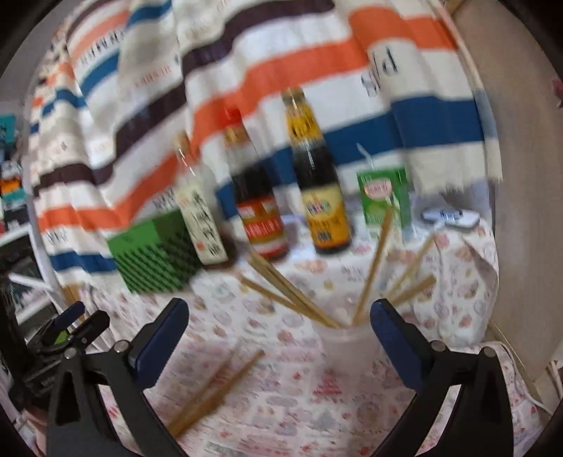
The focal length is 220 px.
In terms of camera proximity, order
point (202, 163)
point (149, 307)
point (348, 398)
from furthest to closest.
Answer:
point (149, 307), point (202, 163), point (348, 398)

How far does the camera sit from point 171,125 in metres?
0.359

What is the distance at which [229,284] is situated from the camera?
13.41 inches

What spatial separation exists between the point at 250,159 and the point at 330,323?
0.840 feet

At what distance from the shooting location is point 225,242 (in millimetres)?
364

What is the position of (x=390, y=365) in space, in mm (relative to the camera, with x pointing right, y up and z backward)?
(158, -183, -237)

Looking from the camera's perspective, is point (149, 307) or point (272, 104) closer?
point (272, 104)

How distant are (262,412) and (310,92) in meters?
0.460

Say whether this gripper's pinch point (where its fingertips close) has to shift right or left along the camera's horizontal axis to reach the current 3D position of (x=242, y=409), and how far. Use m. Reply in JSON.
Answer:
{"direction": "left", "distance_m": 0.054}

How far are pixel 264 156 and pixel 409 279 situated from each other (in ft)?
0.984

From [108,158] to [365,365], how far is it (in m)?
0.677

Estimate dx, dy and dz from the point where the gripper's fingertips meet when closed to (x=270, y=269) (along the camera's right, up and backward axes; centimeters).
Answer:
(-1.2, 0.2, -10.0)

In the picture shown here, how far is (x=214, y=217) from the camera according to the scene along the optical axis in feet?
1.127

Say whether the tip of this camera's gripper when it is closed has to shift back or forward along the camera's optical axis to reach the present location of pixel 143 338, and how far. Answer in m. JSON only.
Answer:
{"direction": "back", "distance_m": 0.064}

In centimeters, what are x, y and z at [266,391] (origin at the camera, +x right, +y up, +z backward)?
(-1.9, -22.7, -25.7)

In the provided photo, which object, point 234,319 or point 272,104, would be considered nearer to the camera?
point 272,104

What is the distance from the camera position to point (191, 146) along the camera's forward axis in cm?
34.4

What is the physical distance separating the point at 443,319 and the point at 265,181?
1.232 feet

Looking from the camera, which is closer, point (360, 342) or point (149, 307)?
point (360, 342)

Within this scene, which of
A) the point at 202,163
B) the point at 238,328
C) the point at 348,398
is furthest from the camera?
the point at 238,328

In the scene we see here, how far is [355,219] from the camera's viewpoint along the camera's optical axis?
1.233 feet

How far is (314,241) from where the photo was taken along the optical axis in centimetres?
31.8

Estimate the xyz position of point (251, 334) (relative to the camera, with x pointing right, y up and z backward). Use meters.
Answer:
(-0.054, -0.182, -0.372)

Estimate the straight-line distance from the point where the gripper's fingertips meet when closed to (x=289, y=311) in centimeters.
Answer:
22.5

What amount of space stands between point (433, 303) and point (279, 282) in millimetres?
267

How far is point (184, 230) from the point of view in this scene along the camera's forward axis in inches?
14.66

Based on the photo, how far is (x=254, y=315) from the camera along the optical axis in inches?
13.92
